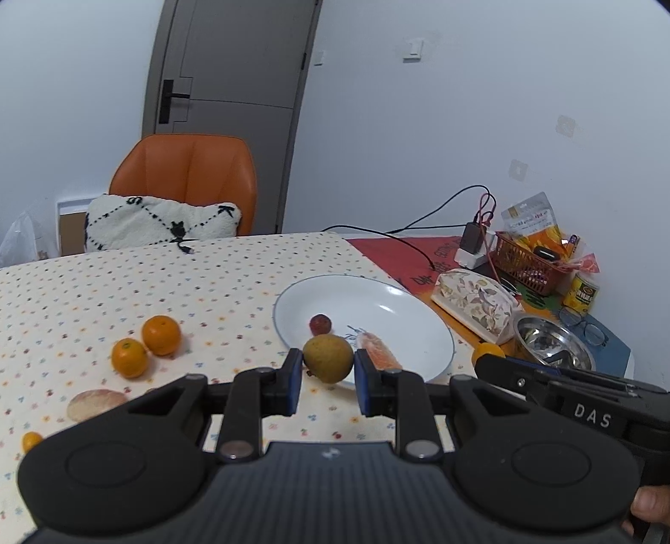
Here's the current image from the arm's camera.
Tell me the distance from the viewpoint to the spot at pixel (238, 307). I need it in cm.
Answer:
39.6 cm from the camera.
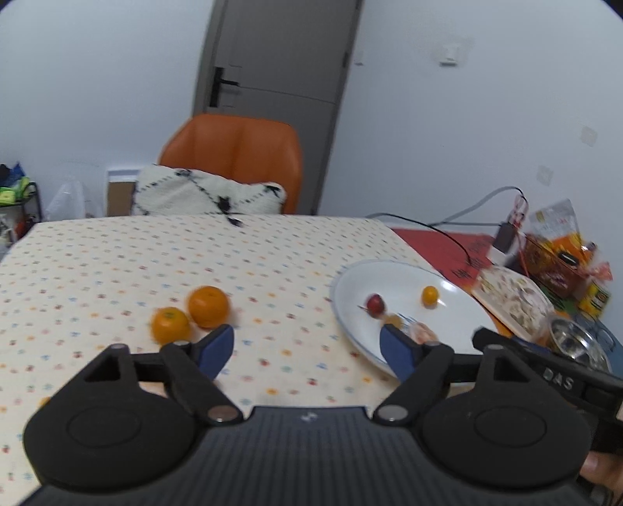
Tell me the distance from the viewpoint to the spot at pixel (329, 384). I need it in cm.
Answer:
24.2 cm from the camera.
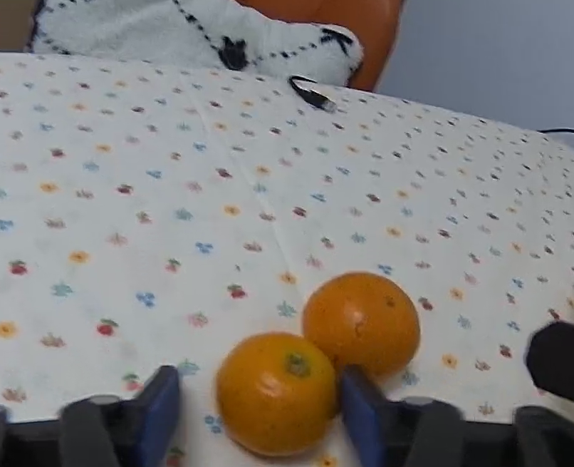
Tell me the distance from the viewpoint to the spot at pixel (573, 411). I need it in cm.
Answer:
21.4 cm from the camera.
